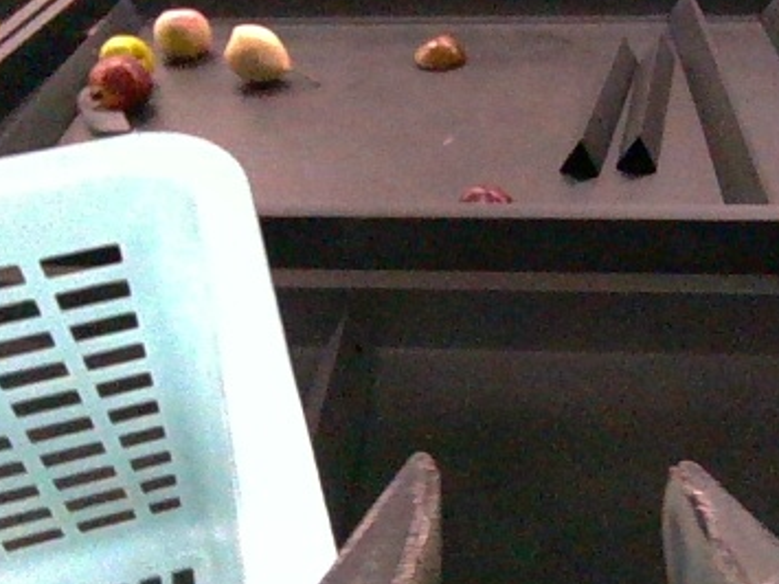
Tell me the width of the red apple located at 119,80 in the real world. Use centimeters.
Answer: 7.9cm
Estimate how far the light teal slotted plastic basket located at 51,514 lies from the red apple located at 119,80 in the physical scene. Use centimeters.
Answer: 91.0cm
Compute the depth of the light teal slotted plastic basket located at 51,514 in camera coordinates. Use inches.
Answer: 14.5in
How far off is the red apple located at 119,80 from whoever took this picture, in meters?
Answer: 1.143m
